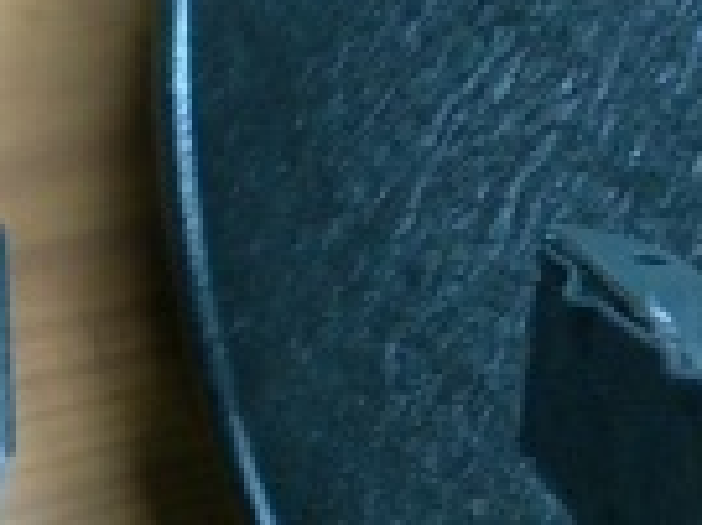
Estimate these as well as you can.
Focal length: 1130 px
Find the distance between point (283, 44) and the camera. 4.9 inches.
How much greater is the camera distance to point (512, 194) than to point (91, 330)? 1.9 inches.
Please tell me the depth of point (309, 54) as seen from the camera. 5.1 inches.
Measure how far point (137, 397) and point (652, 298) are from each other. 2.5 inches.
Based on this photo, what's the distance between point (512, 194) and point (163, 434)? 2.7 inches.
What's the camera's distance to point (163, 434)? 5.2 inches.
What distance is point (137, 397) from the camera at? 5.1 inches.
